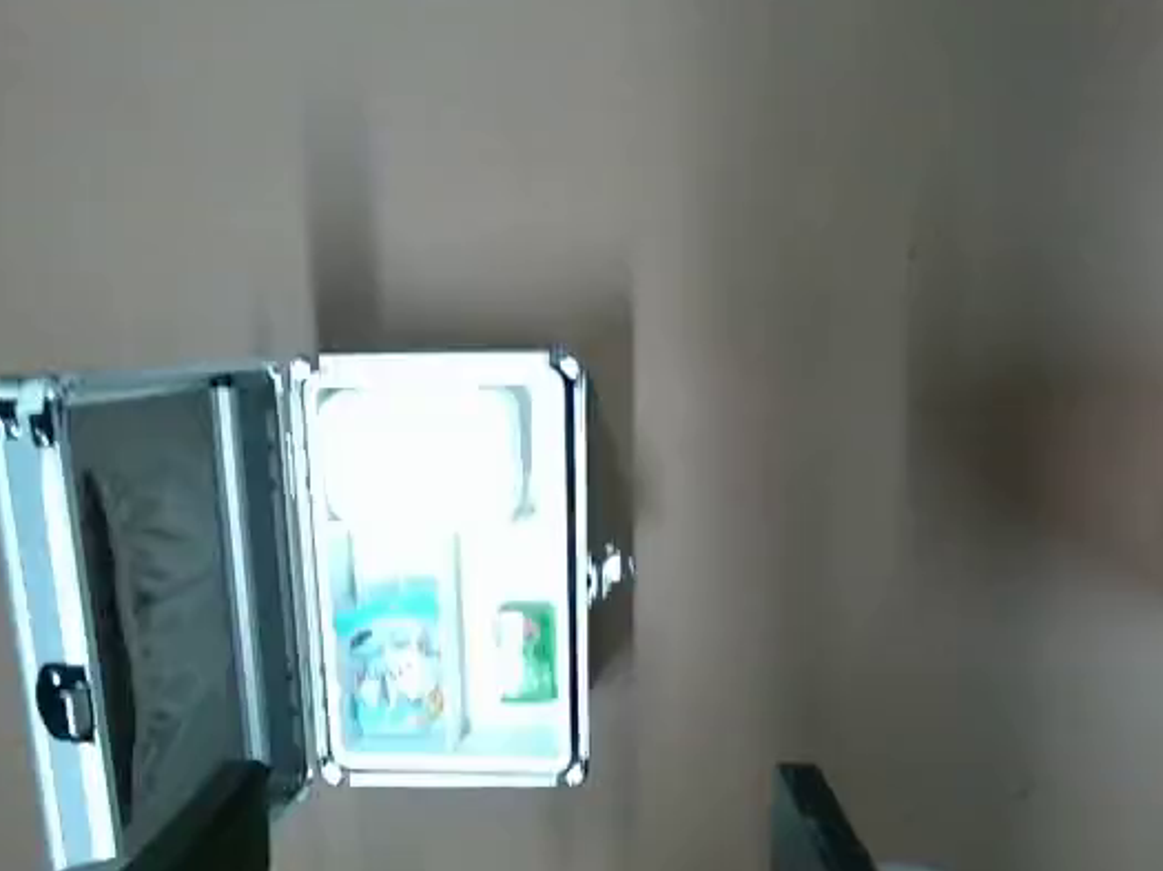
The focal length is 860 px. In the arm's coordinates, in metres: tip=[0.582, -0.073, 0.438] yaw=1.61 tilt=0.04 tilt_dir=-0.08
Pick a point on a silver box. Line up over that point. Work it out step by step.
Silver box: at (439, 564)
Going straight down, the gripper lands at: (569, 487)
Error right in the picture ≈ -0.079 m
Error up in the picture ≈ -0.050 m
Picture right, in the arm's axes = (cos(yaw), sin(yaw)) = (cos(1.61), sin(1.61)) = (-0.039, 0.999)
Picture up, in the arm's axes = (-sin(yaw), cos(yaw)) = (-0.999, -0.039)
Move = error right * picture right + error up * picture up = -0.079 * (-0.039, 0.999) + (-0.050) * (-0.999, -0.039) = (0.053, -0.077) m
Target = tip + move = (0.582, -0.073) + (0.053, -0.077) = (0.635, -0.150) m
Length of the move = sqrt(0.053^2 + (-0.077)^2) = 0.093 m
Lined up to begin with (within 0.02 m)? 0.093 >= 0.02, so no
